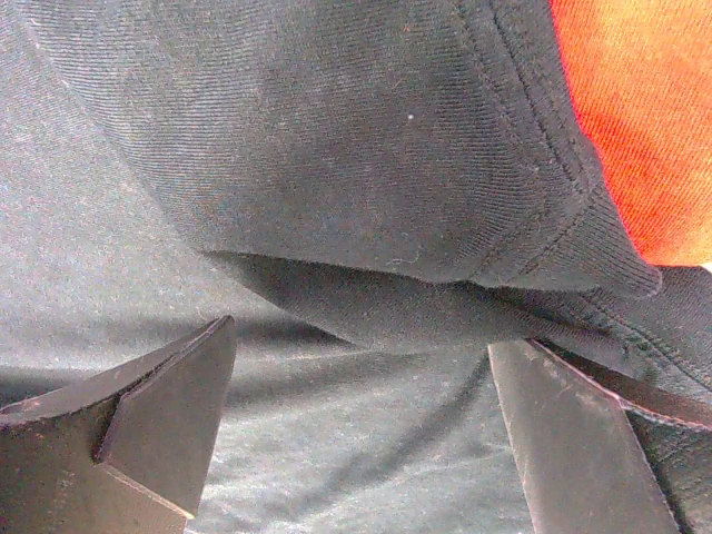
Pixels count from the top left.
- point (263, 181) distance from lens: 9 centimeters
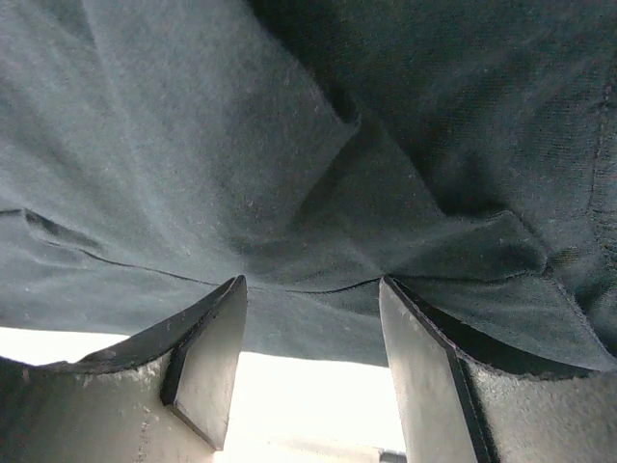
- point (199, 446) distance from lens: 9 centimeters
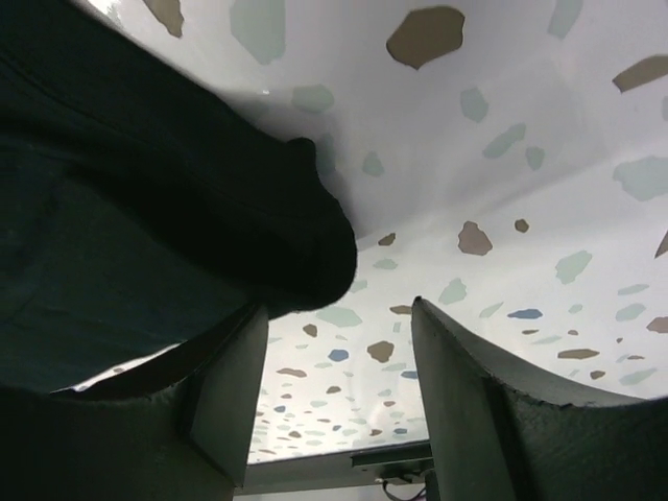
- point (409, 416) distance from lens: 32 centimeters
